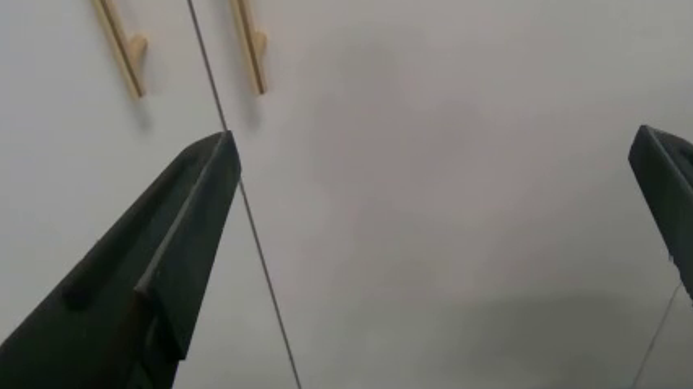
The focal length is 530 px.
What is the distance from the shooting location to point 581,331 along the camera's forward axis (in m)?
0.559

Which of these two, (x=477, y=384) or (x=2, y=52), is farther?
(x=477, y=384)

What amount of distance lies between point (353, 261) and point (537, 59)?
243 mm

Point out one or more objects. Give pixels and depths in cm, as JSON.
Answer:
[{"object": "cabinet fronts", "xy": [417, 64], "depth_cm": 35.0}]

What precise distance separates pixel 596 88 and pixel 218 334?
0.438 m

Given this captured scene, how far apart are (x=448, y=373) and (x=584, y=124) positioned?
0.365m

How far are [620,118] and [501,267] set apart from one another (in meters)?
0.180

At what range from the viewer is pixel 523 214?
0.442 meters

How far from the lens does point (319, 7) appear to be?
0.327 meters

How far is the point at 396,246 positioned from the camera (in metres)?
0.475

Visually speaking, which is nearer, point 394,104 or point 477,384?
point 394,104

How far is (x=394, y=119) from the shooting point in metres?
0.382

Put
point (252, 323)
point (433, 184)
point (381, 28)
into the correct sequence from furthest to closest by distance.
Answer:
point (252, 323), point (433, 184), point (381, 28)

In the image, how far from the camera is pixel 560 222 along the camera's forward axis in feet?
1.463

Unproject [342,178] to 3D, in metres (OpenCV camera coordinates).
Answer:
(-0.002, -0.013, 0.423)

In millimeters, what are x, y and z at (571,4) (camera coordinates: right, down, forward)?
(142, -120, 316)

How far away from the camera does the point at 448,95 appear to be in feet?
1.201

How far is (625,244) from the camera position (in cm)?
46.2
